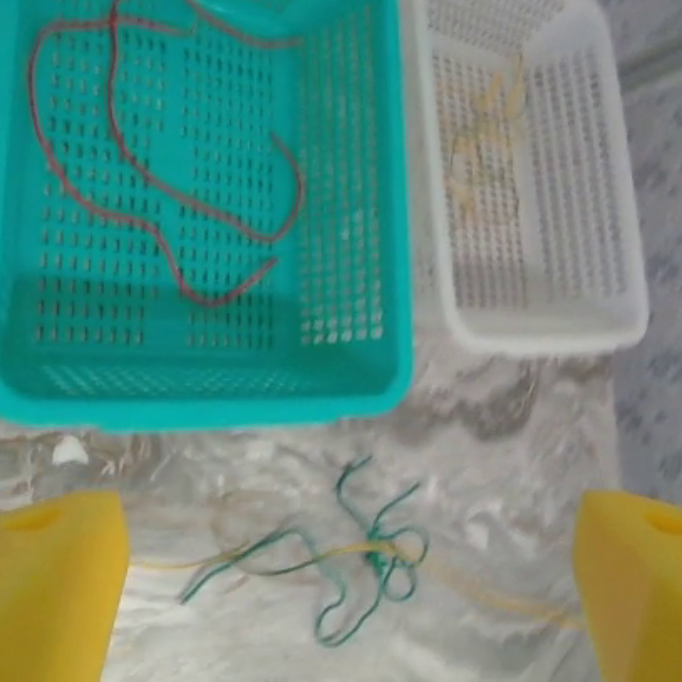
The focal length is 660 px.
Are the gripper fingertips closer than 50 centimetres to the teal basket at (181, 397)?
yep
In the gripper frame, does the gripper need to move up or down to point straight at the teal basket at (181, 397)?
down
